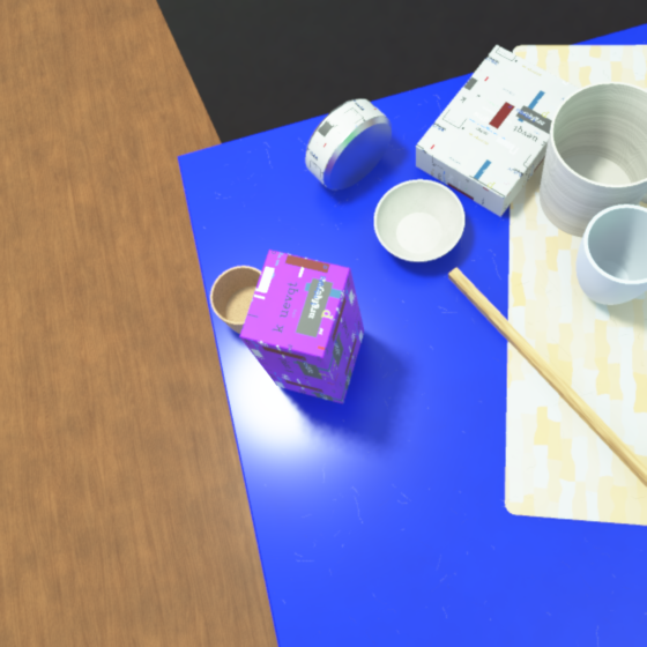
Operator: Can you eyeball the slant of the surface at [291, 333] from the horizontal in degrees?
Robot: 0°.
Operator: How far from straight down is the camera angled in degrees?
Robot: 20°.
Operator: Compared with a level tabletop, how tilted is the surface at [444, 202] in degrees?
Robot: 58°.
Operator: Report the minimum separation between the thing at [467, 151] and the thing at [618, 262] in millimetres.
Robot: 80 mm.
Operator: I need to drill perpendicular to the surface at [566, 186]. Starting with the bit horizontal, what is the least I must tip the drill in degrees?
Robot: 3°.
